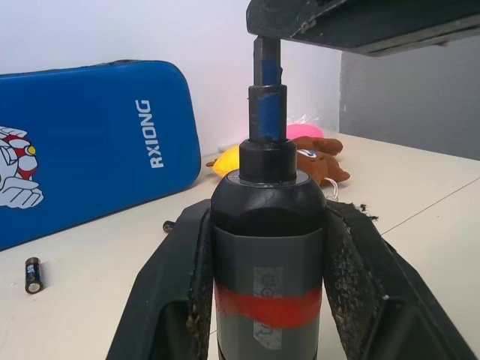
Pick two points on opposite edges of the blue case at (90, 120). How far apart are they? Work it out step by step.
Real size ≈ 19.4 cm
Edges: (84, 68), (101, 216)
Apparent size = √((101 - 84)² + (216 - 68)²) = 149 px
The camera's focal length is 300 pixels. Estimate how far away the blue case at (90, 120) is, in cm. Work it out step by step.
Depth = focal length × real size / apparent size = 300 × 19.4 / 149 = 39.1 cm
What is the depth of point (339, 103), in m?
0.818
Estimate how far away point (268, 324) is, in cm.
8.5
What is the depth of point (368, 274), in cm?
6.2
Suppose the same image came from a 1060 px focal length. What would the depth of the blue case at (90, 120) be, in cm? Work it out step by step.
Depth = focal length × real size / apparent size = 1060 × 19.4 / 149 = 138.0 cm
